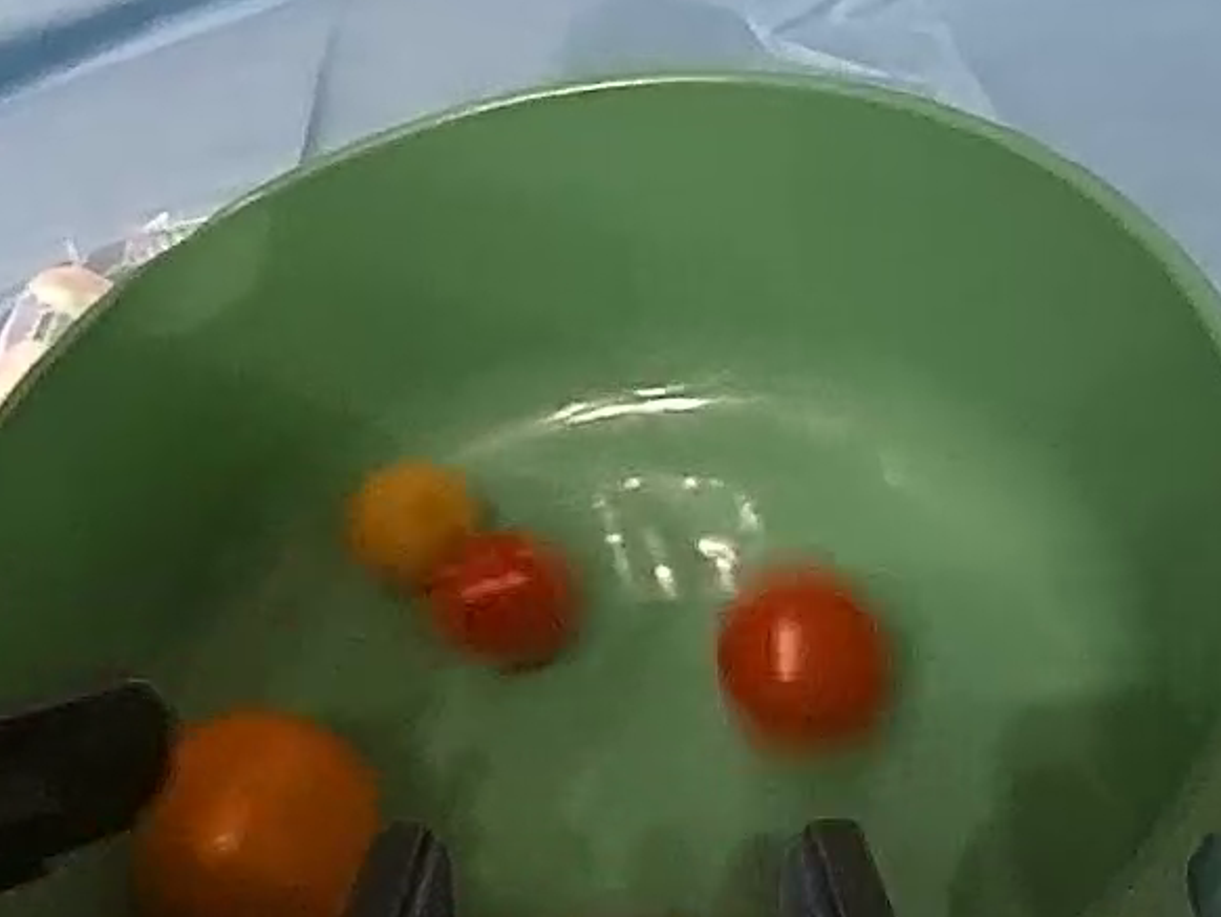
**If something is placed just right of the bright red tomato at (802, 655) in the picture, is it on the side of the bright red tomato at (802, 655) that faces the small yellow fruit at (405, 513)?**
No.

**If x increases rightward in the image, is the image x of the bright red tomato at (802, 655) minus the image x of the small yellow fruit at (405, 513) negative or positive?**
Positive.

